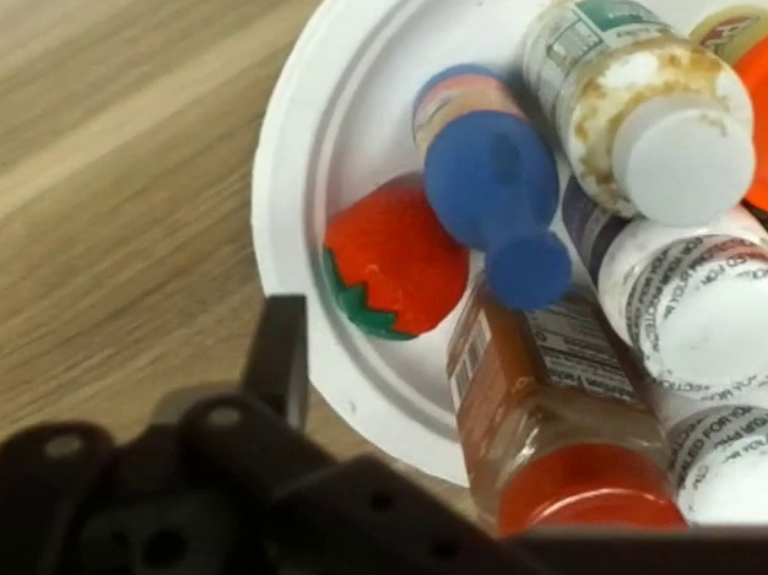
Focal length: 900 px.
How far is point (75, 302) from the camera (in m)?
0.303
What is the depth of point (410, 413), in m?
0.300
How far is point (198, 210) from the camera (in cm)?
29.0
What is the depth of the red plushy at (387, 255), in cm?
26.1
